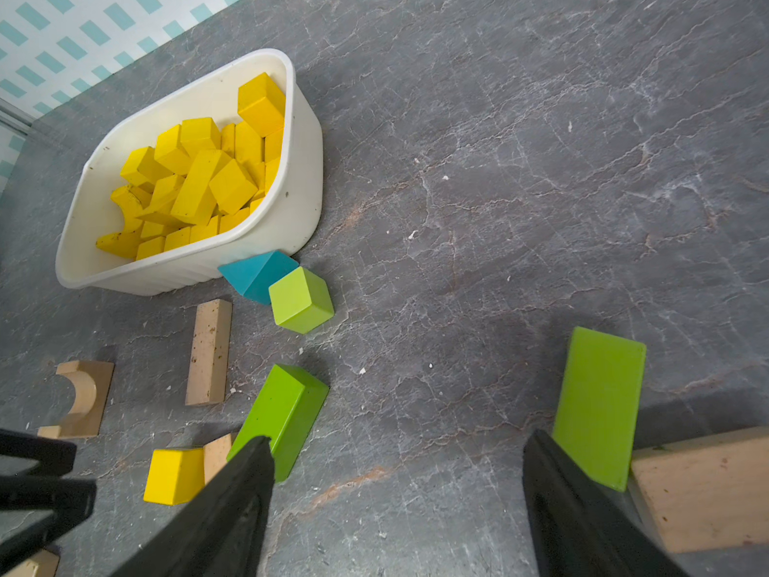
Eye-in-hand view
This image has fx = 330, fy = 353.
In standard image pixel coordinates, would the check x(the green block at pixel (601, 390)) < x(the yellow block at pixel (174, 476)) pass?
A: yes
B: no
B
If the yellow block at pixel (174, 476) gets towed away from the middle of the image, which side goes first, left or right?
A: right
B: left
B
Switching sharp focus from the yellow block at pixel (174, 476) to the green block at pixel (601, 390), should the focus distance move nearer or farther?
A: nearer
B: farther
A
